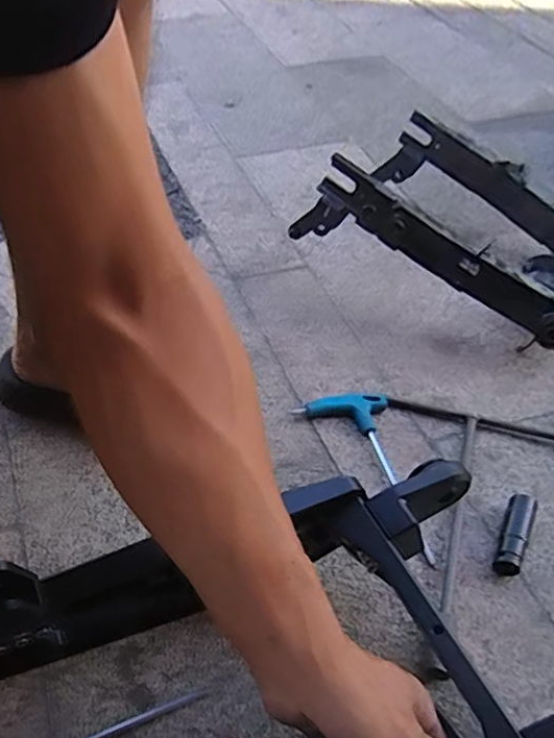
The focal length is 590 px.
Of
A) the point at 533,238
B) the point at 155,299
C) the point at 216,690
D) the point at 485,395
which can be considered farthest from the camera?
the point at 533,238

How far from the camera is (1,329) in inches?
25.83

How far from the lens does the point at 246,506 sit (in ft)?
0.92

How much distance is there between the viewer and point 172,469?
0.27 meters

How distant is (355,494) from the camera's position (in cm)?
41.8

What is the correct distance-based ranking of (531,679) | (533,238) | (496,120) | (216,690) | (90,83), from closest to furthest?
(90,83)
(216,690)
(531,679)
(533,238)
(496,120)

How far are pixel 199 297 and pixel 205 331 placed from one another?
0.01m

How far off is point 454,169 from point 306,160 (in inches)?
8.64

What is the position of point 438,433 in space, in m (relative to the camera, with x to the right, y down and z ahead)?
(0.151, 0.071, 0.619)

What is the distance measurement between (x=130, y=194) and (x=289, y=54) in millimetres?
1154

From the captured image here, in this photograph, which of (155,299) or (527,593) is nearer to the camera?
(155,299)

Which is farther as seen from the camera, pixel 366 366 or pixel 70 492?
pixel 366 366

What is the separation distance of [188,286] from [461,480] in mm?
257

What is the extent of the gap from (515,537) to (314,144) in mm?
712

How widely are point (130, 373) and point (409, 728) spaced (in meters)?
0.23

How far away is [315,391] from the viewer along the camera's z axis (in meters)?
0.64

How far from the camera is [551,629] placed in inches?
18.85

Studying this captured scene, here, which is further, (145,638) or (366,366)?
(366,366)

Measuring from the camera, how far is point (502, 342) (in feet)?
2.40

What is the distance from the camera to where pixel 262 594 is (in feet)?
0.92

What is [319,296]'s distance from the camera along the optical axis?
76.5 cm

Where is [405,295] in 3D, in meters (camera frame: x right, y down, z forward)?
(0.140, -0.074, 0.778)

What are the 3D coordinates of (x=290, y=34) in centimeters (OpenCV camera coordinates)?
(0.0, -61.1, 133.8)
